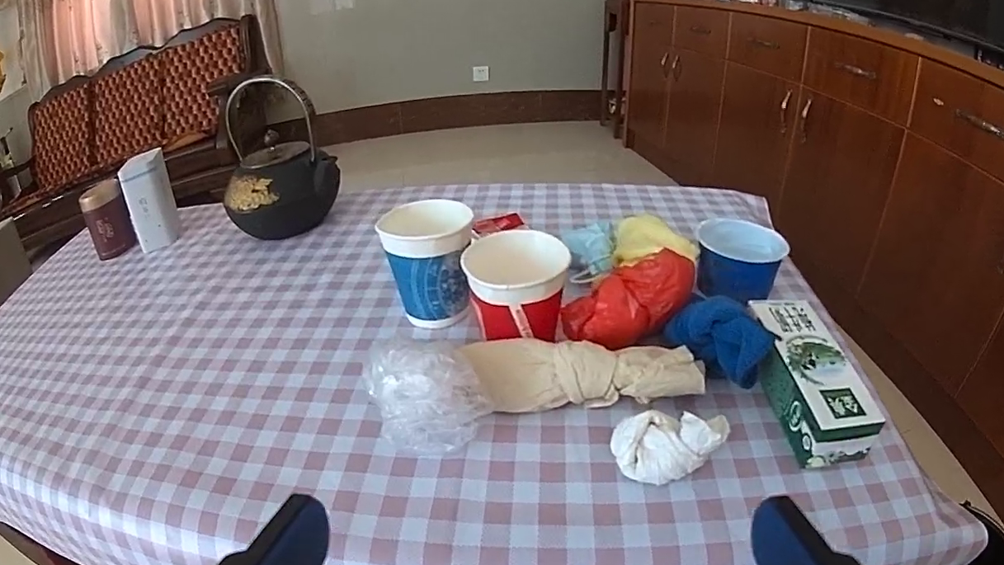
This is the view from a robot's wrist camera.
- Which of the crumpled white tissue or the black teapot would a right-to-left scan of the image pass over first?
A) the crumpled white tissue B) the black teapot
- A
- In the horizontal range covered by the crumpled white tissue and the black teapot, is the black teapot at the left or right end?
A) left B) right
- A
